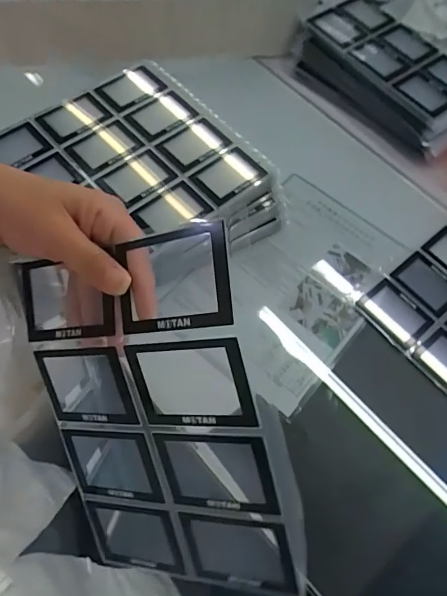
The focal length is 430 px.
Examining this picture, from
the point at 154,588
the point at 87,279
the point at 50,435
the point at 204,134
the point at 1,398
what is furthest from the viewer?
the point at 1,398

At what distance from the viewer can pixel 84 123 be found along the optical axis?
0.60m

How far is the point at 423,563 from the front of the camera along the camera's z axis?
1.23m

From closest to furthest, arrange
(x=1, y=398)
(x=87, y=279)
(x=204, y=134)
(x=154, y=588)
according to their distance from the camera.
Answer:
(x=87, y=279)
(x=154, y=588)
(x=204, y=134)
(x=1, y=398)

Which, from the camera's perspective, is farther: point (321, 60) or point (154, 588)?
point (321, 60)

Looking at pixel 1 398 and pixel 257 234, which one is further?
pixel 1 398

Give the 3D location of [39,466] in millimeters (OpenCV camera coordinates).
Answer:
(-227, 209, 530)

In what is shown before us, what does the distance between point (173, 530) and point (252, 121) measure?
751 millimetres

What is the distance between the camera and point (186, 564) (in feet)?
1.08

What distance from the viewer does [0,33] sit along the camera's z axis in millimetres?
766

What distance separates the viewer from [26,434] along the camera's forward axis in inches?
25.79

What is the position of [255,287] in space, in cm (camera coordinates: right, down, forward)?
(4.2, -1.4, 55.6)

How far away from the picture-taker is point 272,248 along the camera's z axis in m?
0.58

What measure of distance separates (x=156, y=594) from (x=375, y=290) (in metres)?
0.47

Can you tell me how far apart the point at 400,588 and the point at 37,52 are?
1.61m

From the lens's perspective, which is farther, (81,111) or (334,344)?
(81,111)

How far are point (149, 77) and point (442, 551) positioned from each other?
1412mm

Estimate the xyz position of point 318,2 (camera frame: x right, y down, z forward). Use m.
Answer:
(0.157, -0.488, 0.733)

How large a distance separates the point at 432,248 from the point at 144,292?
1.509ft

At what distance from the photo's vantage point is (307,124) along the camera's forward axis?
78.6cm

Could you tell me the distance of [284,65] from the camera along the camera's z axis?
765mm

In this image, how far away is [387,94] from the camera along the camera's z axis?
2.137 ft

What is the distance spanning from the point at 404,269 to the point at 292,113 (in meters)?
0.38
